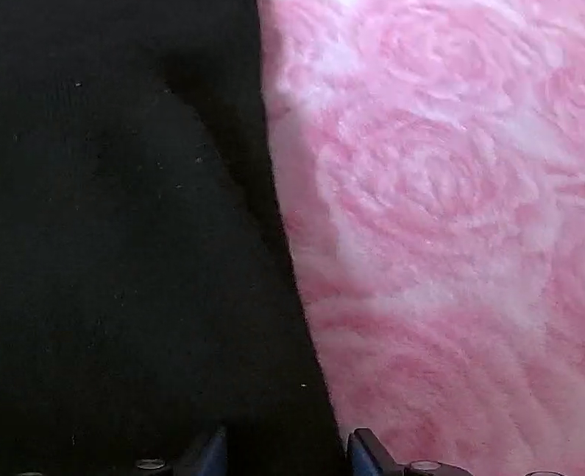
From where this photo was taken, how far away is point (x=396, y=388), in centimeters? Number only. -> 19.7
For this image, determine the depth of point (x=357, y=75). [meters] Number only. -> 0.316
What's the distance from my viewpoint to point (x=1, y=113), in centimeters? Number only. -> 24.1
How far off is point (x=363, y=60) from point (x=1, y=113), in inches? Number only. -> 8.3
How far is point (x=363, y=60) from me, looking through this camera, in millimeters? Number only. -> 327
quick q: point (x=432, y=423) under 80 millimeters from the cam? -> nope
